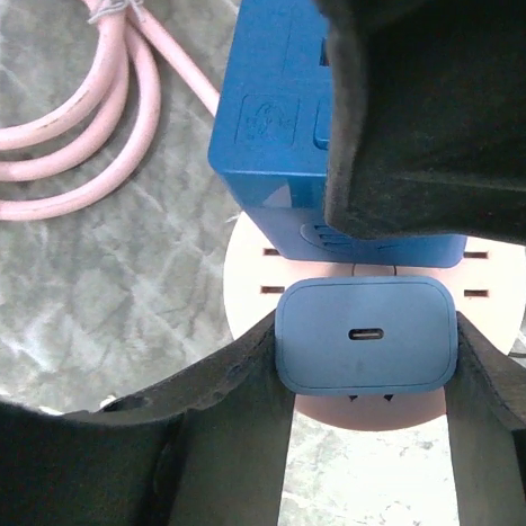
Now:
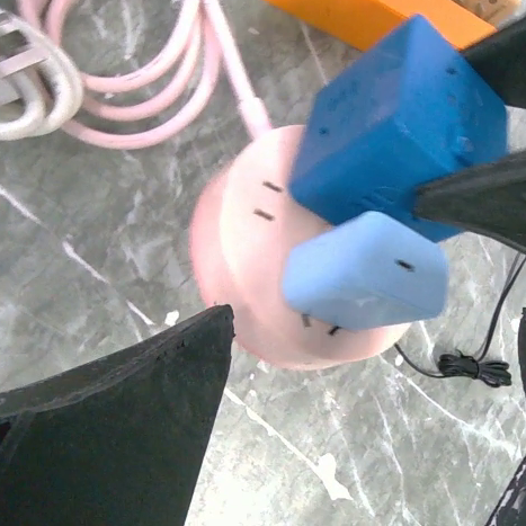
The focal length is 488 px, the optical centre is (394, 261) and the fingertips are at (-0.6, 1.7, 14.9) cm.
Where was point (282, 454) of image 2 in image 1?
[328, 524]
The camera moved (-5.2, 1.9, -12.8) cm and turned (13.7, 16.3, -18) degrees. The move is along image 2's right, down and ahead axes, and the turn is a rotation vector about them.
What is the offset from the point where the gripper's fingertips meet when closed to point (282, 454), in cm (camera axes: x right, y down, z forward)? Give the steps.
In image 1: (328, 524)
Lens distortion: small
With the camera's turn undone = (328, 524) rotated by (-13.7, -16.3, 18) degrees = (19, 675)
Disparity in x = 19 - 282 = -263 px
Pixels from centre = 19 - 394 = -375 px
Depth = (focal length · move right - pixels from centre · move ahead) / disparity = (488 · (-5.2) - (-375) · (-12.8)) / (-263) = (-2537.6 - 4800) / (-263) = -7337.6 / (-263) = 27.9 cm
Right of the camera = (x - centre x) · depth / focal length = (282 - 394) · 27.9 / 488 = -6.4 cm
Down from the camera = (y - centre y) · depth / focal length = (454 - 261) · 27.9 / 488 = 11.0 cm
From the fingertips = (right, down, depth) - fingertips = (-6.4, 11.0, 27.9) - (-0.6, 1.7, 14.9) = (-5.8, 9.3, 13.0) cm
Between the fingers? no
